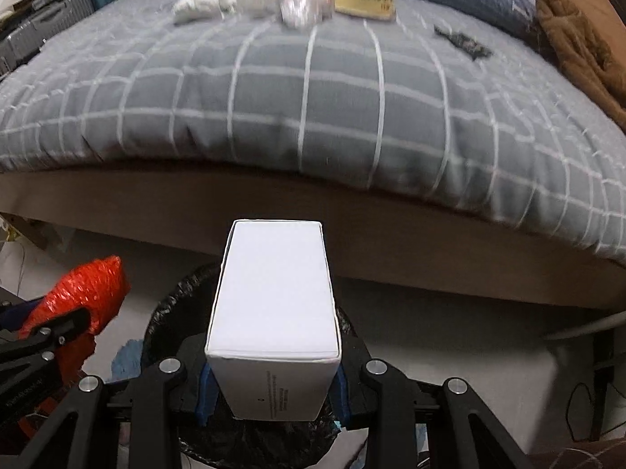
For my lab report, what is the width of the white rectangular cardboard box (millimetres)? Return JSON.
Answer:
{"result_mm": 39}
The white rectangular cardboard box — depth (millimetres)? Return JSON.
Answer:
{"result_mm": 75}
